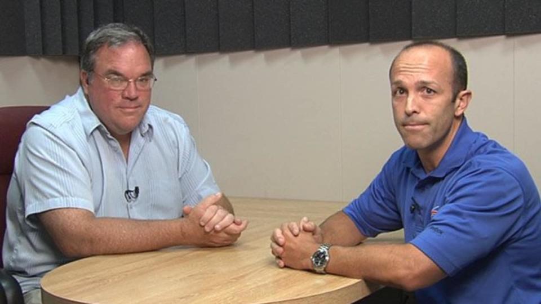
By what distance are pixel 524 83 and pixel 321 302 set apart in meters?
1.79

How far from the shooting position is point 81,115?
233 centimetres

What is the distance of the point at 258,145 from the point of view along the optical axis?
381 cm

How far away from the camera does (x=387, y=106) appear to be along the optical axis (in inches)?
133

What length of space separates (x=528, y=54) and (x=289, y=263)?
1673mm

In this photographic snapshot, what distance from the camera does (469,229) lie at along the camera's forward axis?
174cm

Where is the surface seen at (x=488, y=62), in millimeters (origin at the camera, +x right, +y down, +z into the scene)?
(938, -384, 3113)

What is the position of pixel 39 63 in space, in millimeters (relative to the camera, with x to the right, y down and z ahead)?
(-1274, -487, 4004)

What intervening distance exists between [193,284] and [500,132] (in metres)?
1.85

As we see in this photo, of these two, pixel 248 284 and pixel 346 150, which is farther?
pixel 346 150

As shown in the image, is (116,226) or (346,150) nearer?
(116,226)

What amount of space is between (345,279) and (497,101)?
163 cm

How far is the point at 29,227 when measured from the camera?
2318 millimetres

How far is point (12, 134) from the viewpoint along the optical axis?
2.57m

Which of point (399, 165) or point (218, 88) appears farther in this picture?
point (218, 88)

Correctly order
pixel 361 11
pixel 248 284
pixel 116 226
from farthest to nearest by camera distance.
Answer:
1. pixel 361 11
2. pixel 116 226
3. pixel 248 284

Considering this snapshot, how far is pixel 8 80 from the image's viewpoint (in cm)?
384

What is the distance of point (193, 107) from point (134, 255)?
6.60ft

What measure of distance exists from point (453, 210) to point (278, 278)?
1.51 feet

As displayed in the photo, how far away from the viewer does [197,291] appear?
1685mm

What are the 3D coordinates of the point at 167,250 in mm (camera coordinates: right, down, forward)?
(-301, 289, 2119)

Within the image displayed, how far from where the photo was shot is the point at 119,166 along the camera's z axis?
2340 millimetres

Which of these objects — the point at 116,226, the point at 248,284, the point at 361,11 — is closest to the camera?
the point at 248,284
